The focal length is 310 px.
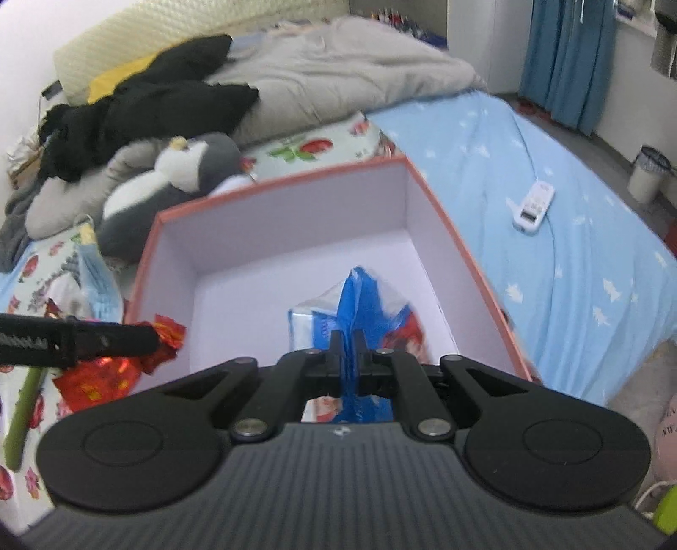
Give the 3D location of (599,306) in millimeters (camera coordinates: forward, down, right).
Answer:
(306, 59, 333)

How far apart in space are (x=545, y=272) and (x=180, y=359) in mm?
464

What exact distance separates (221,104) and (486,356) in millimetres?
585

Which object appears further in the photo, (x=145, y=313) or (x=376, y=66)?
(x=376, y=66)

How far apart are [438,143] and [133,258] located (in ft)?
1.880

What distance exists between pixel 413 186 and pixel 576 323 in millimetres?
260

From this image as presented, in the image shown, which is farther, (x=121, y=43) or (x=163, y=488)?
(x=121, y=43)

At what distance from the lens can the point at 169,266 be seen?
0.337 metres

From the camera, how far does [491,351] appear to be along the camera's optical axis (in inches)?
8.80

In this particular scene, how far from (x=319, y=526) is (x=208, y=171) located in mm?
507

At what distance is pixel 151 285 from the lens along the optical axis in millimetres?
289

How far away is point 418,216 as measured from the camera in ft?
1.146

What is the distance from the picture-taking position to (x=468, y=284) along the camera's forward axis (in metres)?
0.252

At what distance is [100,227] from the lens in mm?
365

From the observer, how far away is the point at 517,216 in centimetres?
41.0

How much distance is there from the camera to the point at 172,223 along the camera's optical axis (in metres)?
0.339

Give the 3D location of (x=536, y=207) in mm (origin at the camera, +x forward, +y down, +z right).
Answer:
(419, -83, 300)

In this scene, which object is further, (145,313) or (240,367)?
(145,313)

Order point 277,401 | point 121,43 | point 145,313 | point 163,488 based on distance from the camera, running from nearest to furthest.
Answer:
point 163,488
point 277,401
point 145,313
point 121,43

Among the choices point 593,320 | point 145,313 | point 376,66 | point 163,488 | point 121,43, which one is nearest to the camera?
point 163,488

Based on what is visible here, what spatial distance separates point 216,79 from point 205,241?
63.7 centimetres

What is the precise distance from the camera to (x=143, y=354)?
0.482 feet

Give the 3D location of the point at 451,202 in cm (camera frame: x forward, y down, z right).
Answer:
(45.4, -8.9, 16.4)
